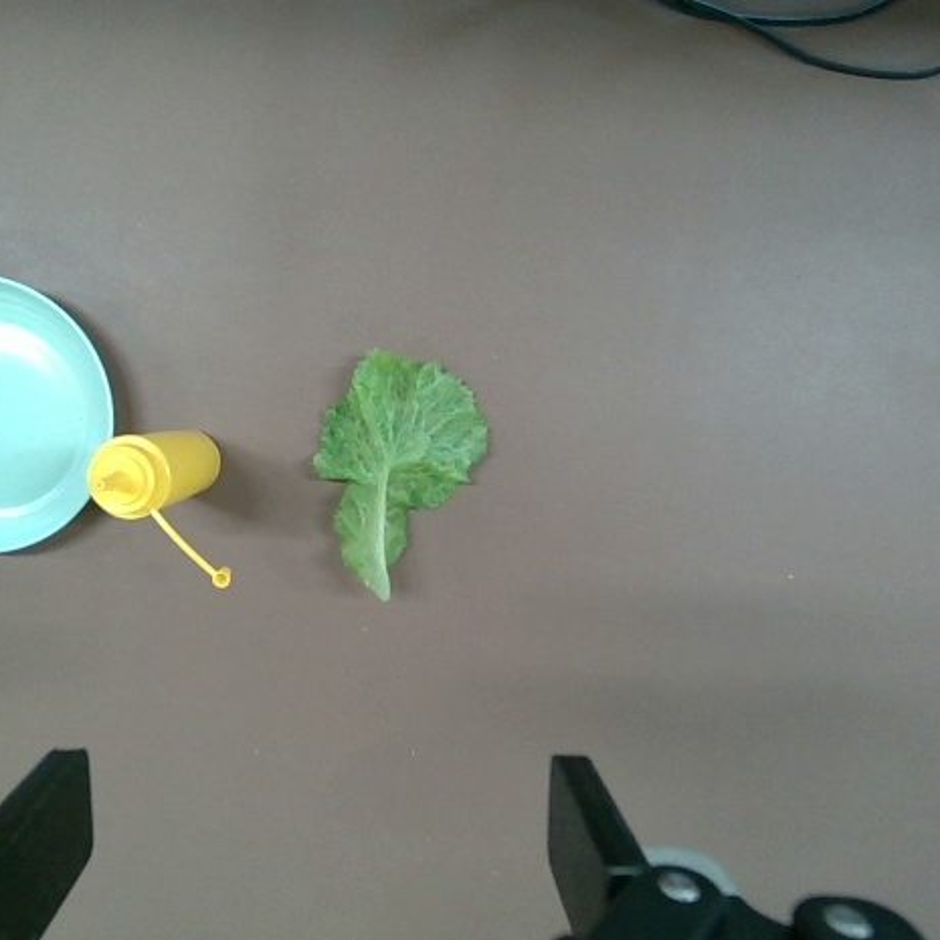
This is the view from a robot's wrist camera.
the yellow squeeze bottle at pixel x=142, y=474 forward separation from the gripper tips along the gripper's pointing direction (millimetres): 269
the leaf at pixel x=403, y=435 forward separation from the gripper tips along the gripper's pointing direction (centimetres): 39.8
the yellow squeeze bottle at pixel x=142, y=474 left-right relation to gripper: left
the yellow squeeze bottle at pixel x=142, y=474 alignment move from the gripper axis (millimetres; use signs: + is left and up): (115, 37)
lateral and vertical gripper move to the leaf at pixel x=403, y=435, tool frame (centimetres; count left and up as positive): (-3.2, 5.1)
